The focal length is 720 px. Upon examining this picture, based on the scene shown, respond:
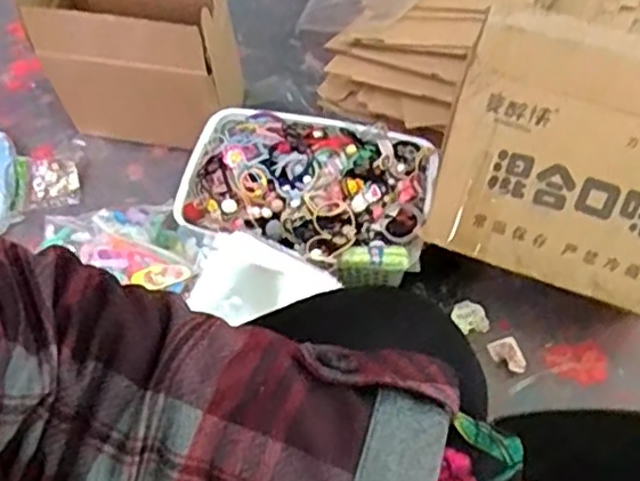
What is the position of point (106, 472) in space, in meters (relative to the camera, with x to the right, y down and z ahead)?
(-0.082, 0.089, 0.273)

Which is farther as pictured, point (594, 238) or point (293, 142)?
point (293, 142)

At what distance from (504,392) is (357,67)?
476 mm

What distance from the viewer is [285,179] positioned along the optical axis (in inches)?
32.91

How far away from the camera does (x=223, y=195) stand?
83.8cm

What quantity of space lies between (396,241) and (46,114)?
1.876 ft

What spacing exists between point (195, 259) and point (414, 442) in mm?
446

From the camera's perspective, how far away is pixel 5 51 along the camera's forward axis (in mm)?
1116

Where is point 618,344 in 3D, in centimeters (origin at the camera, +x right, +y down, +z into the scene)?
(35.2, 12.2, 84.0)

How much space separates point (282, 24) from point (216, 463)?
99.4cm

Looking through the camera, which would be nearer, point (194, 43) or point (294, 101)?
point (194, 43)

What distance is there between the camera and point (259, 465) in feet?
0.881

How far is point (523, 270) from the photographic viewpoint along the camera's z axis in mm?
750

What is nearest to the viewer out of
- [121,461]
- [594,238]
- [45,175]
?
[121,461]

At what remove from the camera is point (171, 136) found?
98.2 centimetres

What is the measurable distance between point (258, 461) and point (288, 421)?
0.018m

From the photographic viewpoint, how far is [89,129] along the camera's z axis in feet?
3.327

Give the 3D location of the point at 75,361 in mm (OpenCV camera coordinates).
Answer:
(-94, 47, 275)

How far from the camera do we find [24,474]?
27.5 centimetres

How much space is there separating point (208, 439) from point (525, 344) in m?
0.641

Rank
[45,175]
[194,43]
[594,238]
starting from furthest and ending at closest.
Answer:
[45,175] > [194,43] > [594,238]

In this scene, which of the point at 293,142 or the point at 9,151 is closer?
the point at 293,142

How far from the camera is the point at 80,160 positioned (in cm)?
102.1
